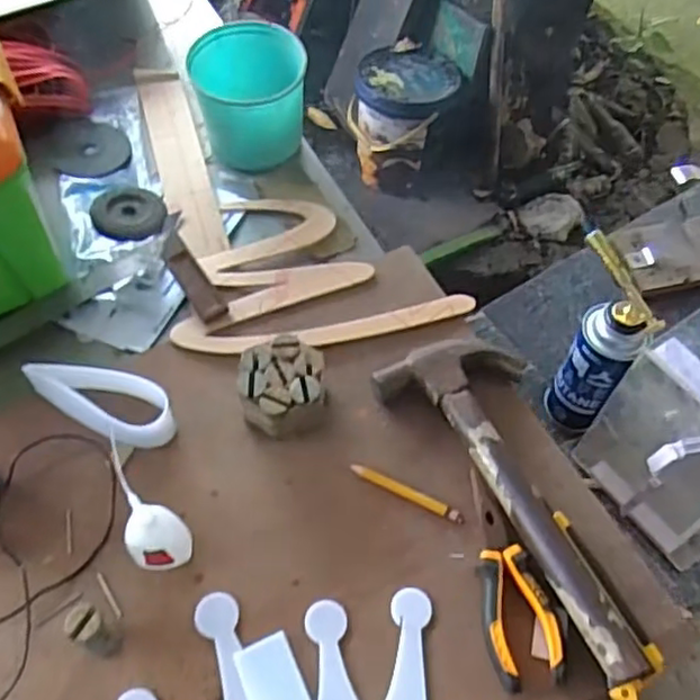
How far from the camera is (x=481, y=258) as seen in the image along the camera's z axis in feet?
5.061

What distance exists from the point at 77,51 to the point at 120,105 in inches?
6.75

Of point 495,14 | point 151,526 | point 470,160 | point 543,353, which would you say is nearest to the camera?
point 151,526

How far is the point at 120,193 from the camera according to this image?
0.773 m

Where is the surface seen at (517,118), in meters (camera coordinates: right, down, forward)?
(0.380, -0.526, 1.622)

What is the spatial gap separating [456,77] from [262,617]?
1.269 meters

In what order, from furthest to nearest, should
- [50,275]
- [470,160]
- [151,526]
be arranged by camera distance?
[470,160]
[50,275]
[151,526]

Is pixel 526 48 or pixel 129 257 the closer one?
pixel 129 257

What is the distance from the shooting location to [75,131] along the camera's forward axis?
2.746ft

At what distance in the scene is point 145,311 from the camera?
69.3 cm

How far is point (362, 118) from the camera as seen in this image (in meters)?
1.529

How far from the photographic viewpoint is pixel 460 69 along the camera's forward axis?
5.017 ft

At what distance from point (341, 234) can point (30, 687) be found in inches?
19.16

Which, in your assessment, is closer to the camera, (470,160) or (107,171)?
(107,171)

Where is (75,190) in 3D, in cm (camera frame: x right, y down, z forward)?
(-29.6, -17.2, 77.0)

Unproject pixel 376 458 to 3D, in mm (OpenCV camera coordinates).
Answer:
(22, 91, 596)

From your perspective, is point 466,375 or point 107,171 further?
point 107,171

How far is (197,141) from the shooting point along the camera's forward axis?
0.820 metres

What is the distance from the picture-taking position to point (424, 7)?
4.993 ft

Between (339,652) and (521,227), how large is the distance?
1248mm

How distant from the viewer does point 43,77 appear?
804 mm

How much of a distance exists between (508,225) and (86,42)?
966 mm

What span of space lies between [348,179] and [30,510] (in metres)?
1.216
